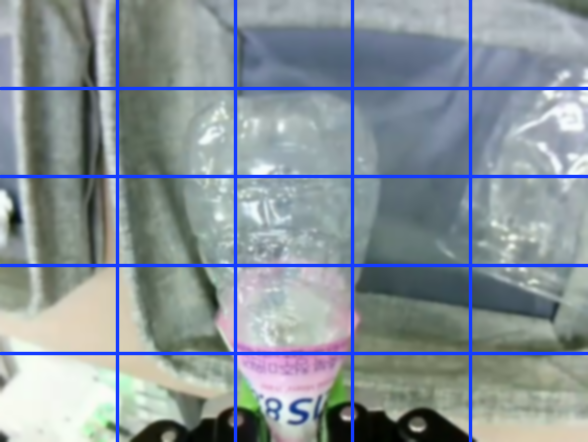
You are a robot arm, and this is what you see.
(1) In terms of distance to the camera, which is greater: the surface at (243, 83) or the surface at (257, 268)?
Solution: surface at (243, 83)
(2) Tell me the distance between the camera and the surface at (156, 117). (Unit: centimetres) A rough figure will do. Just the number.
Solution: 22
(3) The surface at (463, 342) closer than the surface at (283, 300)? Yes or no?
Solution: no
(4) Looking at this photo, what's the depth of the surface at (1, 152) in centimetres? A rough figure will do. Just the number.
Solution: 30
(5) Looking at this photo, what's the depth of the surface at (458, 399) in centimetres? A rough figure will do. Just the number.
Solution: 21
